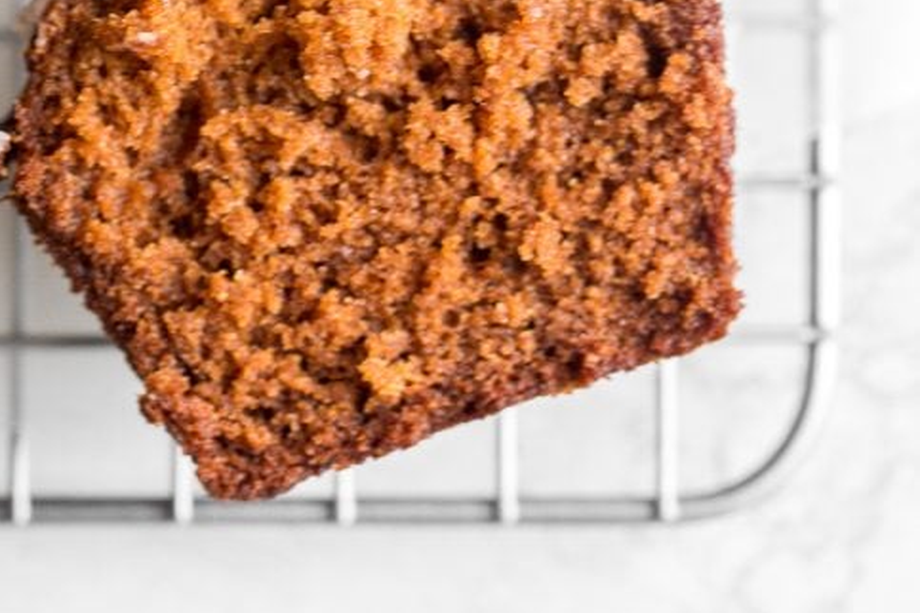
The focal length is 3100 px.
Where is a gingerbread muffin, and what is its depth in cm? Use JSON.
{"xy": [383, 128], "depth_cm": 28.5}
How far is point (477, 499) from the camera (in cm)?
32.5
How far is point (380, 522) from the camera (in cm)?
32.1
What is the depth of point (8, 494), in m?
0.32
